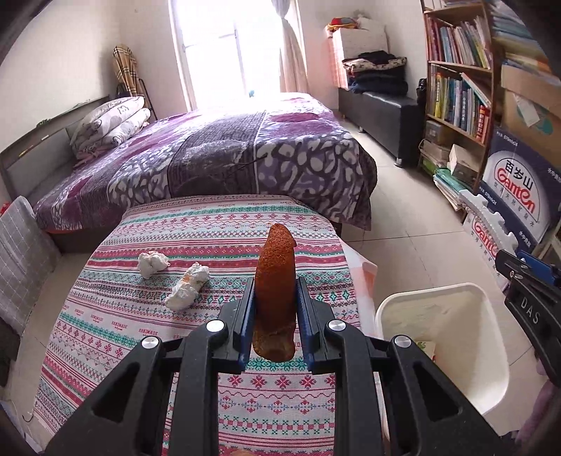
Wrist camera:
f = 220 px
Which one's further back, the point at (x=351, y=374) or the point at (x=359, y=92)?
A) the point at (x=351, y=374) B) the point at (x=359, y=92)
B) the point at (x=359, y=92)
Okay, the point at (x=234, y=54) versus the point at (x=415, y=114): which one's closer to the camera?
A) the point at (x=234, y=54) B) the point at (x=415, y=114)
B) the point at (x=415, y=114)
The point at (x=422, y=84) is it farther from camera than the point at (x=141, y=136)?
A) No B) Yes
A) No
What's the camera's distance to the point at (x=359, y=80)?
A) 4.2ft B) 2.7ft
A) 4.2ft
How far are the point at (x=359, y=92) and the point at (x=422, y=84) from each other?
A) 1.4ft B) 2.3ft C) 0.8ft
B) 2.3ft
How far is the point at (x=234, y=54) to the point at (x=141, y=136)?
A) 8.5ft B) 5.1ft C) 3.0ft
B) 5.1ft
